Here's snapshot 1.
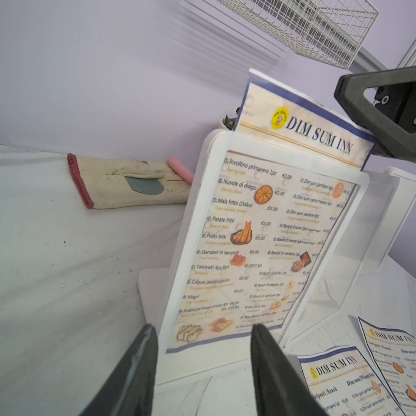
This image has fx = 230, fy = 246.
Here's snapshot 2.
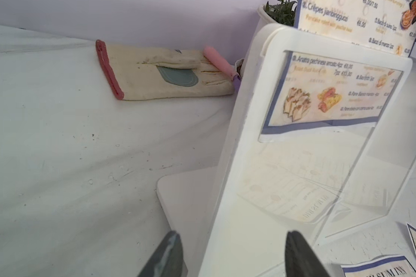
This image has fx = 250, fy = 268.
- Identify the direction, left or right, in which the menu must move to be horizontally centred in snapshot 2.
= left
